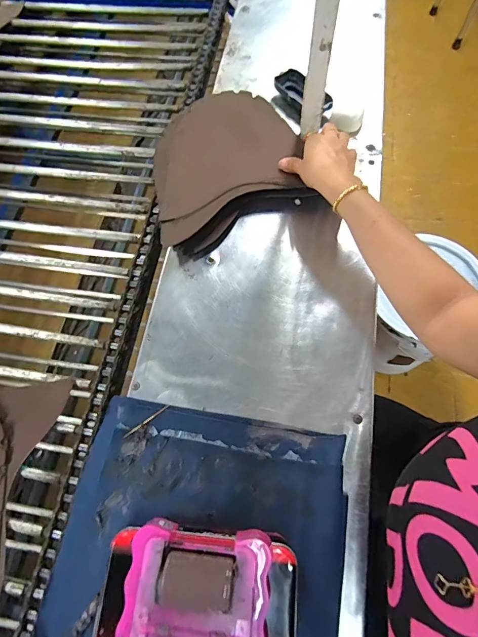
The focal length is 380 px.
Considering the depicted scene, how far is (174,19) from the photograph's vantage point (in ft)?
2.58

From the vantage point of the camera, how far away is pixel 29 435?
47.4cm

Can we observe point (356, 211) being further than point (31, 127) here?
No

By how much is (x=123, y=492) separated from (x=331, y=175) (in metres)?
0.44

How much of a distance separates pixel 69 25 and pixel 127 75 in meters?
0.25

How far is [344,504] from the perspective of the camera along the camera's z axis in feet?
1.32

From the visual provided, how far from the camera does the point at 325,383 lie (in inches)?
18.38

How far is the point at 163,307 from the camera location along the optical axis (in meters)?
0.52

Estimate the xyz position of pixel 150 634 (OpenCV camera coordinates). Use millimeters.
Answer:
(-63, 224, 269)

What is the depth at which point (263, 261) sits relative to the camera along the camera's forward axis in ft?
1.75

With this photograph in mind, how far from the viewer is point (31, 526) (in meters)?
0.44

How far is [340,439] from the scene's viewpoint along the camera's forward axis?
420 mm

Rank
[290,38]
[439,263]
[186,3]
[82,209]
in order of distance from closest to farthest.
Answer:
[439,263] → [82,209] → [290,38] → [186,3]

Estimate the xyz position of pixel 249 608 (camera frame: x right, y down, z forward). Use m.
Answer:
(0.007, 0.210, 0.274)

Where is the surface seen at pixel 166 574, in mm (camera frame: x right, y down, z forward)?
(-55, 193, 286)

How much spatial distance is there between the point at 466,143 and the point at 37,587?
191.5 centimetres

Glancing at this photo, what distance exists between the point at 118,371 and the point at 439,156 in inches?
61.79

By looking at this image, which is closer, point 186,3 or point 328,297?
point 328,297

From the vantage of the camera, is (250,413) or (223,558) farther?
(250,413)

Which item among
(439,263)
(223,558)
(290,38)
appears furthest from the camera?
(290,38)

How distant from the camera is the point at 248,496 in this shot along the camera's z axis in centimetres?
42.2

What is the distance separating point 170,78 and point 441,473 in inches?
30.52

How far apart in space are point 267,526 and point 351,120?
592 millimetres
